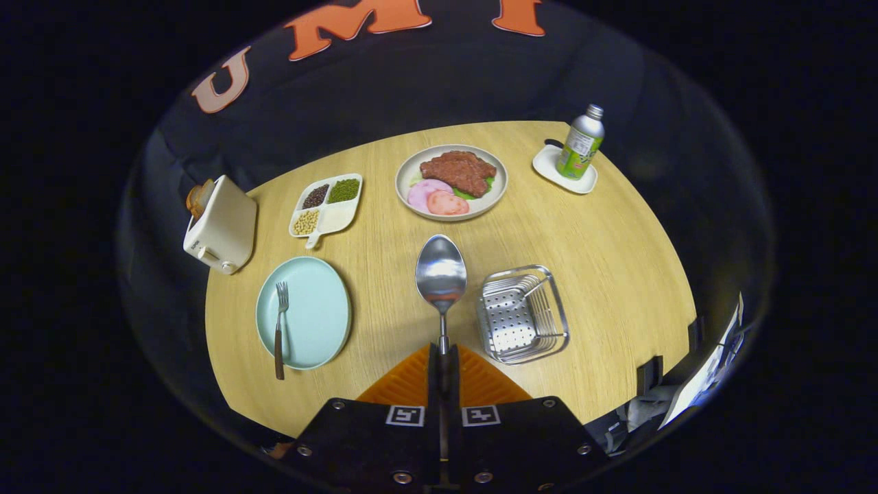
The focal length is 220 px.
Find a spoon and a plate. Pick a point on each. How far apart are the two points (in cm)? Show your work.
Spoon: at (441, 278), depth ≈ 15.3 cm
Plate: at (312, 309), depth ≈ 30.9 cm
Difference across the image ≈ 22.6 cm
Depth difference = 30.9 - 15.3 = 15.6 cm
Straight-line distance = √(difference across the image² + depth difference²) = √(22.6² + 15.6²) = 27.5 cm
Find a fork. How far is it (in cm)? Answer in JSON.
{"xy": [280, 328], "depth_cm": 27.5}
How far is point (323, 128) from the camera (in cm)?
46.6
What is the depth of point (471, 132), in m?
0.477
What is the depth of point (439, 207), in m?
0.353
